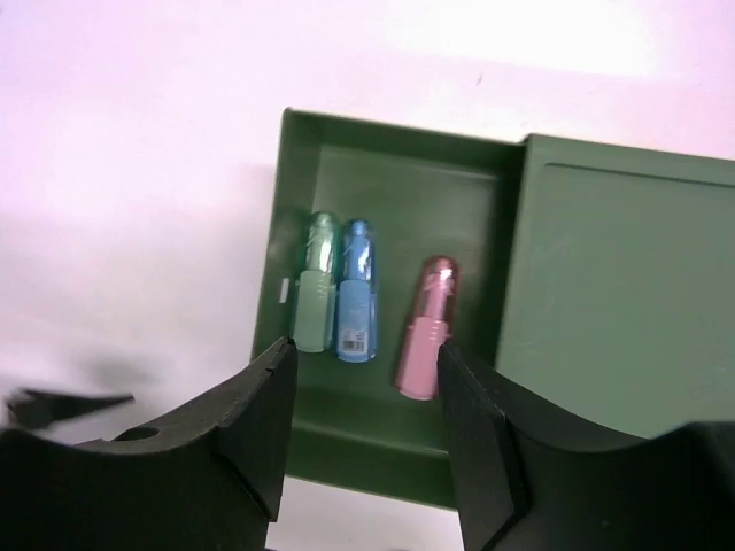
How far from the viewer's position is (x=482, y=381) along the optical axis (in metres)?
0.103

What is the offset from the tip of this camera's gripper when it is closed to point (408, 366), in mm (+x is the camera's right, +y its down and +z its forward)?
(22, 29, 116)

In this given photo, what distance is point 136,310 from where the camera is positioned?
1.437ft

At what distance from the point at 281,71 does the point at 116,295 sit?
0.881ft

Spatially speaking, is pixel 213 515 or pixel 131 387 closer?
pixel 213 515

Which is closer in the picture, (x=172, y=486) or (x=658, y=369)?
(x=172, y=486)

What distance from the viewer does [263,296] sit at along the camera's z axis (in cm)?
23.0

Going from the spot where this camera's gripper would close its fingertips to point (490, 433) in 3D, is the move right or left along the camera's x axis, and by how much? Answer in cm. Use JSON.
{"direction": "right", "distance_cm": 2.4}

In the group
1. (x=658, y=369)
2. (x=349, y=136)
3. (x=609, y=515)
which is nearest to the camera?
(x=609, y=515)

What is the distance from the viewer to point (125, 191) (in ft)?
1.425

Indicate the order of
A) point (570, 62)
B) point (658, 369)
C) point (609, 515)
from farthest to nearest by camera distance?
point (570, 62) → point (658, 369) → point (609, 515)

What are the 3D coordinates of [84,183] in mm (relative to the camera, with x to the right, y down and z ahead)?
(-284, -96, 436)

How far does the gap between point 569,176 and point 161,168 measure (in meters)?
0.379

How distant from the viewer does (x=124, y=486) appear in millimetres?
48

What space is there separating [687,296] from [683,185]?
0.049 metres

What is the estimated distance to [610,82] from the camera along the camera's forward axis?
408mm

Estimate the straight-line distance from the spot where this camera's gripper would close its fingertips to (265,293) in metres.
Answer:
0.098

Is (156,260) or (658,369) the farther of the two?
(156,260)

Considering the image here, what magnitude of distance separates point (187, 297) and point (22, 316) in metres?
0.171

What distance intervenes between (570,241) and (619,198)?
0.028m

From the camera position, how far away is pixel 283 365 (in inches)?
4.82

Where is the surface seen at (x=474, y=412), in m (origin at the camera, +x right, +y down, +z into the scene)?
(0.021, 0.028, 0.097)

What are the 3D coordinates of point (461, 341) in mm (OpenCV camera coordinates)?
(52, 37, 274)

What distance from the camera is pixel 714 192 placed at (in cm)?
19.4

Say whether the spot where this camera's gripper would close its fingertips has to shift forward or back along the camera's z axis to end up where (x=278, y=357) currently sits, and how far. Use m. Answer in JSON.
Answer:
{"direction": "back", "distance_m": 0.027}

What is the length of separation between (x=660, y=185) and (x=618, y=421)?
0.107 metres

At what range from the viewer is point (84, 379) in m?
0.443
